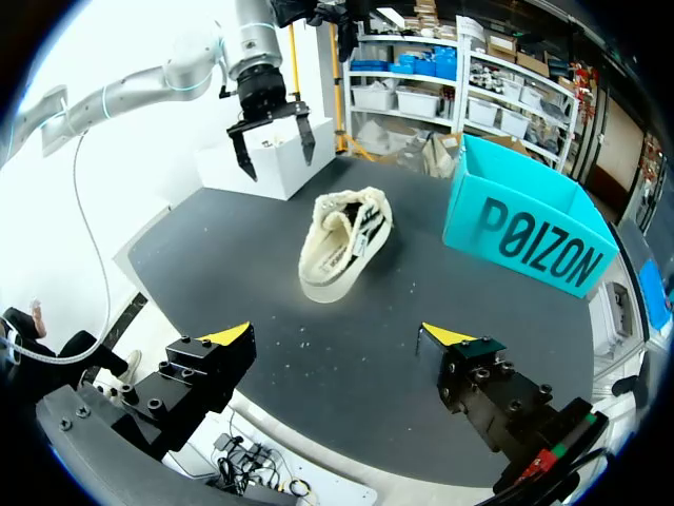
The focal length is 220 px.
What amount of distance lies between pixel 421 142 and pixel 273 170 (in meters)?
1.795

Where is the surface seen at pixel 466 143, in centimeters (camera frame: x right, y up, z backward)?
(34.2, 27.9, -46.7)

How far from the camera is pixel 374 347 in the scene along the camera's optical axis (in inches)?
10.84

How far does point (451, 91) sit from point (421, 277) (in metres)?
2.223

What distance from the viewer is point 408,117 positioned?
73.27 inches

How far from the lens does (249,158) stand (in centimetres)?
31.2

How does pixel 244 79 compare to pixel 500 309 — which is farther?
pixel 500 309

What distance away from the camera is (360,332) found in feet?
0.958

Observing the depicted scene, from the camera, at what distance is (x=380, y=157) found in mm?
2247

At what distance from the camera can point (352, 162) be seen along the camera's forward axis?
673 millimetres

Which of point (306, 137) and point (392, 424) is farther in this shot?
point (306, 137)

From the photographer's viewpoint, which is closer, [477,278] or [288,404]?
[288,404]

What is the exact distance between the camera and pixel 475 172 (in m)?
0.497

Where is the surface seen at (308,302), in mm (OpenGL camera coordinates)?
(-44, -80, -333)

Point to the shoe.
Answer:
(344, 240)

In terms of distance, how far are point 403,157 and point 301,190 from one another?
1.479m

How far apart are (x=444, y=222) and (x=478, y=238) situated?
107mm

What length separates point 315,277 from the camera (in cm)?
32.1
